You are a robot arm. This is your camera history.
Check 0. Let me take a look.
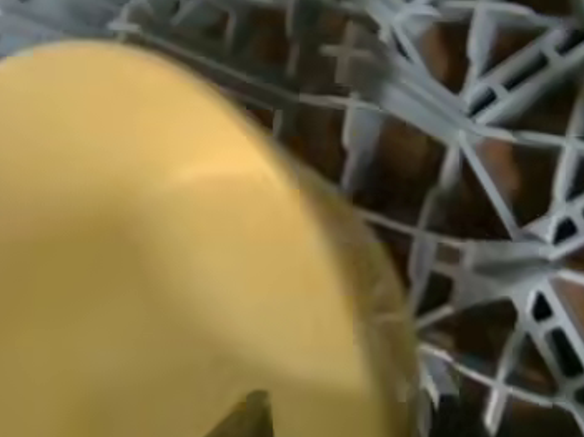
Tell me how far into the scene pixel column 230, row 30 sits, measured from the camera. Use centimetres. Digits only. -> 25.0
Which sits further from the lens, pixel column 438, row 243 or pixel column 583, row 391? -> pixel column 438, row 243
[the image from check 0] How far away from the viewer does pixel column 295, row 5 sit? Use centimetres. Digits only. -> 22.6
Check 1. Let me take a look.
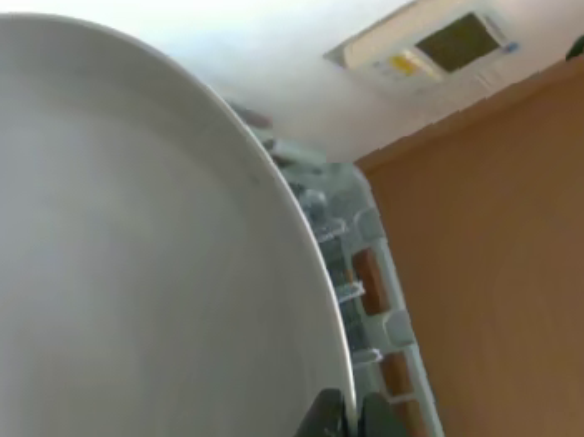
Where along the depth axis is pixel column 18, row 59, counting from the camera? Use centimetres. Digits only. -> 13.9
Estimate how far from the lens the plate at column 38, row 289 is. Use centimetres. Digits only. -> 15.2
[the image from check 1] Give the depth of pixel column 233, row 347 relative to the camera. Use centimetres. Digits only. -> 13.5
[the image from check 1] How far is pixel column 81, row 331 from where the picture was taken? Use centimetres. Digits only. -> 15.1
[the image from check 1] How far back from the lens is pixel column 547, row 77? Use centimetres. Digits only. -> 55.9
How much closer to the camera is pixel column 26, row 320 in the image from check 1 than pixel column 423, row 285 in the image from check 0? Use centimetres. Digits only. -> 3.3
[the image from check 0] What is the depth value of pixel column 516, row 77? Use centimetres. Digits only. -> 16.8
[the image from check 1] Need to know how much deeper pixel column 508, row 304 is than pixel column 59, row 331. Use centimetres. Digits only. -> 40.2
